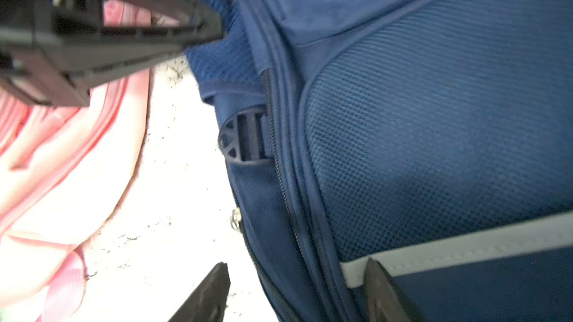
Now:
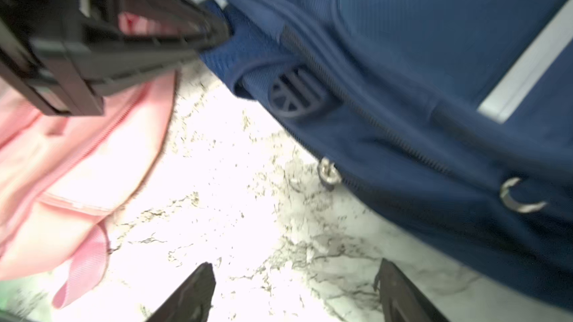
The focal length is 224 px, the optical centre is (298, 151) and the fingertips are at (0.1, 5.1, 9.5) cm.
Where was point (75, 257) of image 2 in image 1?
[51, 286]
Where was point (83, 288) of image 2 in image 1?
[61, 316]
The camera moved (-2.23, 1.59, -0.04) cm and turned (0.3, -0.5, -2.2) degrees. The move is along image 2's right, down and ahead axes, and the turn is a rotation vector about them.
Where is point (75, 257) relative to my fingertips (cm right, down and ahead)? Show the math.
Same point in image 1: (51, 286)
Lens distortion: small
With the camera's turn undone = (51, 286) rotated by (-0.3, 0.5, 2.2) degrees = (50, 277)
Shift in x = 50 - 75 = -25 px
Pixels from centre = 50 - 298 = -248 px
Depth = (focal length * move right - pixels from centre * move ahead) / shift = (224 * (-2.23) - (-248) * (-0.04)) / (-25) = (-499.52 - 9.92) / (-25) = -509.44 / (-25) = 20.4 cm
Right of the camera ~ -20.3 cm
Down from the camera ~ 9.1 cm
From the fingertips = (right, down, depth) - fingertips = (-20.3, 9.1, 20.4) - (0.1, 5.1, 9.5) = (-20.4, 4.0, 10.9) cm
Would the fingertips close on that exact spot? no
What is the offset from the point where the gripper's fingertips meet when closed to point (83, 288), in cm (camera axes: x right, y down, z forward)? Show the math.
Same point in image 1: (61, 316)
Lens distortion: small
With the camera's turn undone = (61, 316) rotated by (-0.3, 0.5, 2.2) degrees = (58, 307)
Shift in x = 58 - 83 = -25 px
Pixels from centre = 58 - 298 = -240 px
Depth = (focal length * move right - pixels from centre * move ahead) / shift = (224 * (-2.23) - (-240) * (-0.04)) / (-25) = (-499.52 - 9.6) / (-25) = -509.12 / (-25) = 20.4 cm
Right of the camera ~ -19.6 cm
Down from the camera ~ 11.7 cm
From the fingertips = (right, down, depth) - fingertips = (-19.6, 11.7, 20.4) - (0.1, 5.1, 9.5) = (-19.7, 6.6, 10.9) cm
Would the fingertips close on that exact spot? no
